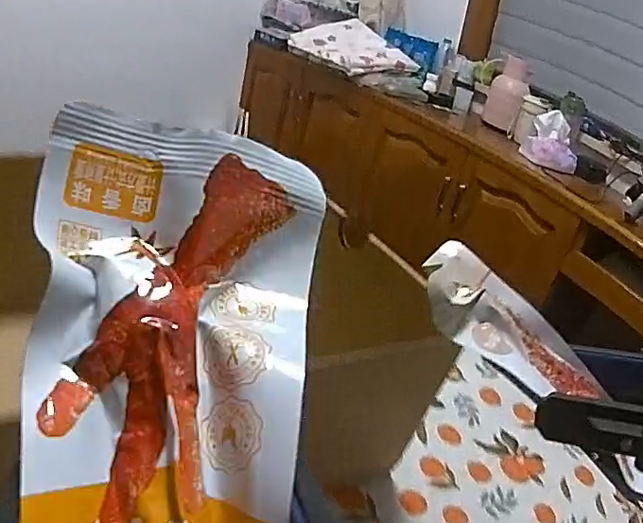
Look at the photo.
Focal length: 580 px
need distance the spot at pixel 339,454 to the spot at pixel 288,143
In meters, please. Just the number.

2.022

So how far away from us is the spot at pixel 265,106 in this picture in meters? Just the number.

2.323

whats closer to the camera the spot at pixel 288,143 or the spot at pixel 21,503

spot at pixel 21,503

How far is the spot at pixel 21,503 to the spot at pixel 154,52 in meters? Just the number.

2.280

